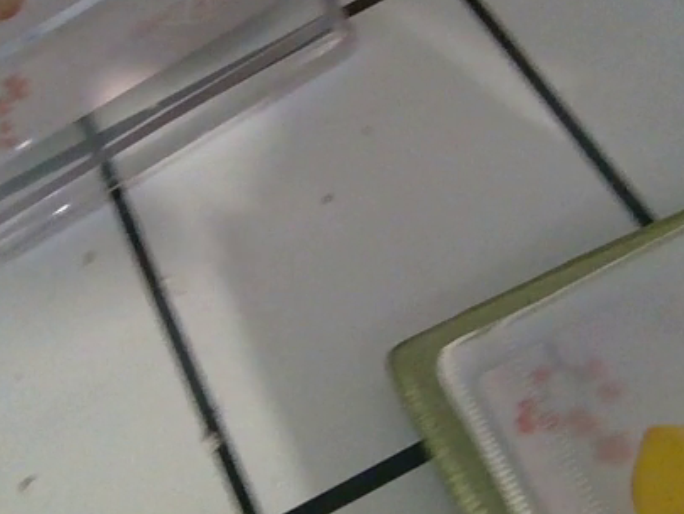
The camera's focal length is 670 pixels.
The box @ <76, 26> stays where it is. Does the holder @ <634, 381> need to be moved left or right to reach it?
Left
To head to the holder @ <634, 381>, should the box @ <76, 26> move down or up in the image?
Down
